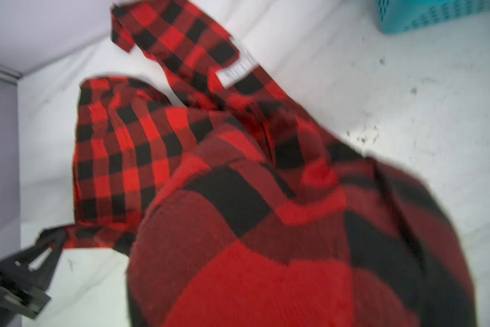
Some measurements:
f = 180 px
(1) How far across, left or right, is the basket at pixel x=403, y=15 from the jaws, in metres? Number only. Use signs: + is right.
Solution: 0.212
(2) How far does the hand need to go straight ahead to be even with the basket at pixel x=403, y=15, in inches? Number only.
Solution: 7.8
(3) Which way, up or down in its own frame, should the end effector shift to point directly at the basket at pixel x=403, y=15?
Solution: up
